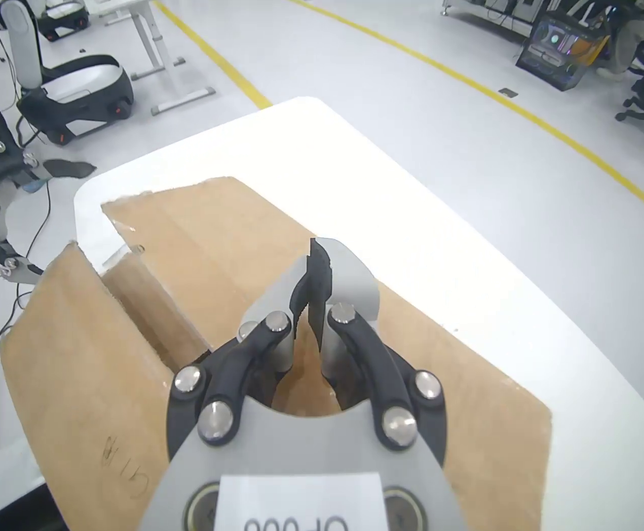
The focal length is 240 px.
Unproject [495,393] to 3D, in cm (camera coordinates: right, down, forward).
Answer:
(10.6, 7.9, 14.9)

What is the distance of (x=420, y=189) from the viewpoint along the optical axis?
44.2 centimetres

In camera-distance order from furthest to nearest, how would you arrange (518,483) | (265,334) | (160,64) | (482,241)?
(160,64) > (482,241) > (518,483) > (265,334)

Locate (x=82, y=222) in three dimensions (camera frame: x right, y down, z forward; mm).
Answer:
(-449, -78, 413)

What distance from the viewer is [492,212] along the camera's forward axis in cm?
117.1

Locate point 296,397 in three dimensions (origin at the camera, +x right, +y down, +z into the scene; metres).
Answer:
(-0.016, 0.076, 0.139)

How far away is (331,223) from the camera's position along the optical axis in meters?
0.41

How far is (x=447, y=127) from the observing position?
4.826 ft

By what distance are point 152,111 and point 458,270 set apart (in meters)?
2.12

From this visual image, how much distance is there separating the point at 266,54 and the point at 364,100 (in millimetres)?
1090

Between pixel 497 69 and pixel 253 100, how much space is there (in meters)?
1.98

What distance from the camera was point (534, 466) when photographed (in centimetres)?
12.9

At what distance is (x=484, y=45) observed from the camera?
6.739 feet

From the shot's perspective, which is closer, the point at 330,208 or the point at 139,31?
the point at 330,208

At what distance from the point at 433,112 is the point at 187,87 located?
1808mm

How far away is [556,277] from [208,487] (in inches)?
55.55

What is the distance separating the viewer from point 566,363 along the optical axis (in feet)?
0.99

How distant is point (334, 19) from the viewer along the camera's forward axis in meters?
2.32

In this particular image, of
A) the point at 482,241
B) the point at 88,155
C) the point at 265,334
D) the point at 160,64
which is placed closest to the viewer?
the point at 265,334

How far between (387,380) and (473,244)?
1.287 ft

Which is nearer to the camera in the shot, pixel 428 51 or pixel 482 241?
pixel 482 241

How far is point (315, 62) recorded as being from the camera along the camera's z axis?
185.8 centimetres

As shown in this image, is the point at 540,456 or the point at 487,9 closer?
the point at 540,456
